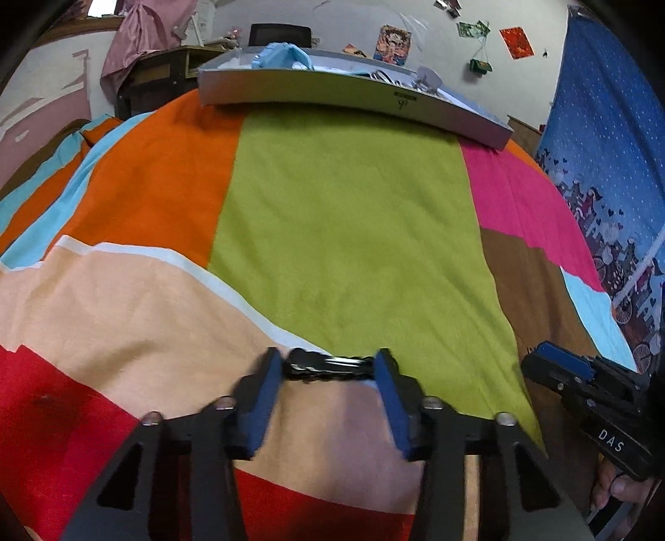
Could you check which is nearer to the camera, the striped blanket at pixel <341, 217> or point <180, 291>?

point <180, 291>

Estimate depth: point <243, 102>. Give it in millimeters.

181

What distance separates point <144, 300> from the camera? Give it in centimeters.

10

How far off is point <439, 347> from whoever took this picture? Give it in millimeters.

144

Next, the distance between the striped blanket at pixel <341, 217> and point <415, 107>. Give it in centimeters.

14

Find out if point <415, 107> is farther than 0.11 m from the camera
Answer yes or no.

Yes

